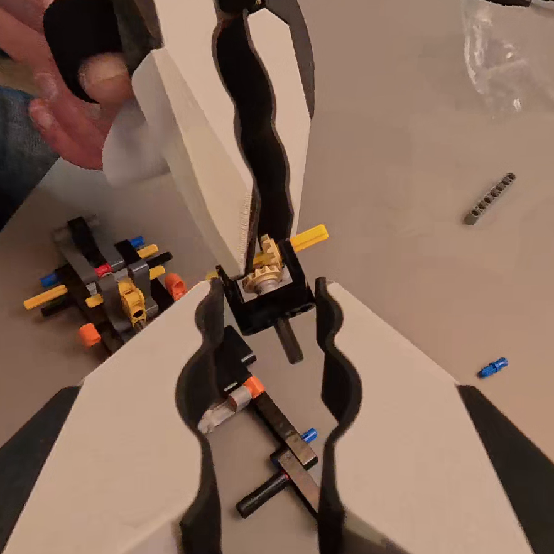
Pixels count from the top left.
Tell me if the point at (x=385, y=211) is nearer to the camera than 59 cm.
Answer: Yes
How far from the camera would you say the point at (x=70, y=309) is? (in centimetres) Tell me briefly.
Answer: Along the camera's viewing axis, the point at (x=70, y=309) is 25.2 cm out.
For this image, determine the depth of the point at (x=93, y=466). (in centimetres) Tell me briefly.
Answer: In camera coordinates, the point at (x=93, y=466) has a depth of 7.4 cm.
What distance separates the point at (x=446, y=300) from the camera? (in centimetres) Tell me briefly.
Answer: Seen from the camera, the point at (x=446, y=300) lies at a depth of 28.9 cm.
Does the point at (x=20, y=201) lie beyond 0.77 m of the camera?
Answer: No
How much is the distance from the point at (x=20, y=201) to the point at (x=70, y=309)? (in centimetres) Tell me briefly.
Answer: The point at (x=20, y=201) and the point at (x=70, y=309) sit about 10.6 cm from each other.
